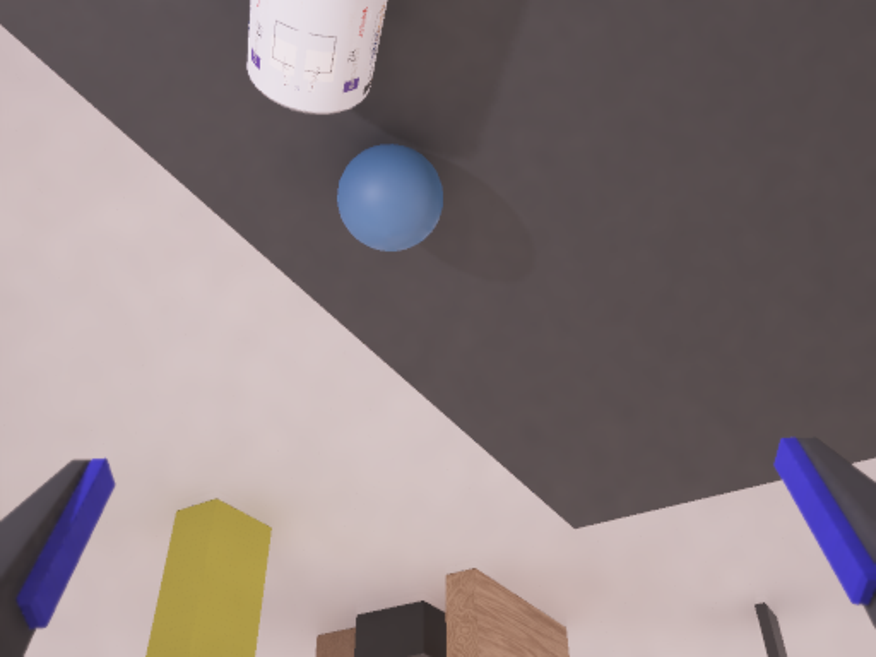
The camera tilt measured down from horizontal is 38 degrees.
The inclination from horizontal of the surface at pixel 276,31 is 33 degrees.
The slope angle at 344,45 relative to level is 28 degrees.
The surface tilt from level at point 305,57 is 4 degrees.
